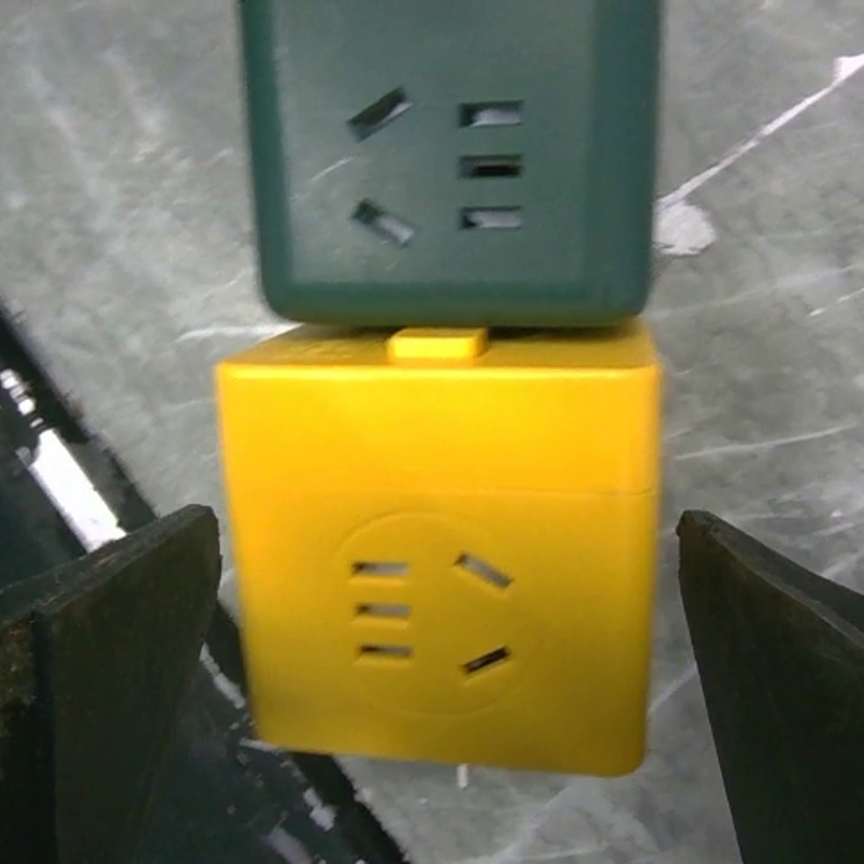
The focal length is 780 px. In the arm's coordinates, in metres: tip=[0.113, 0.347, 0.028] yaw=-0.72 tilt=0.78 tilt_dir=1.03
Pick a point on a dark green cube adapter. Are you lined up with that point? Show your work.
Dark green cube adapter: at (452, 116)
Going straight down, the gripper lands at: (444, 526)
Offset right in the image ~ 0.011 m
Offset up in the image ~ 0.063 m
Image right, in the arm's axes = (cos(yaw), sin(yaw)) = (cos(-0.72), sin(-0.72)) = (0.752, -0.659)
Image up, in the arm's axes = (-sin(yaw), cos(yaw)) = (0.659, 0.752)
Move = offset right * image right + offset up * image up = 0.011 * (0.752, -0.659) + 0.063 * (0.659, 0.752) = (0.050, 0.040) m
Goal = tip + move = (0.113, 0.347) + (0.050, 0.040) = (0.163, 0.387) m
Length of the move = sqrt(0.050**2 + 0.040**2) = 0.064 m
Lined up (within 0.02 m)? 0.064 >= 0.02, so no
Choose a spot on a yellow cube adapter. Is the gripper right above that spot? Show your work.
Yellow cube adapter: at (441, 450)
Going straight down, the gripper lands at: (444, 526)
Offset right in the image ~ 0.009 m
Offset up in the image ~ 0.020 m
Image right, in the arm's axes = (cos(yaw), sin(yaw)) = (cos(-0.72), sin(-0.72)) = (0.752, -0.659)
Image up, in the arm's axes = (-sin(yaw), cos(yaw)) = (0.659, 0.752)
Move = offset right * image right + offset up * image up = 0.009 * (0.752, -0.659) + 0.020 * (0.659, 0.752) = (0.020, 0.009) m
Goal = tip + move = (0.113, 0.347) + (0.020, 0.009) = (0.133, 0.356) m
Length of the move = sqrt(0.020**2 + 0.009**2) = 0.022 m
Lined up (within 0.02 m)? 0.022 >= 0.02, so no
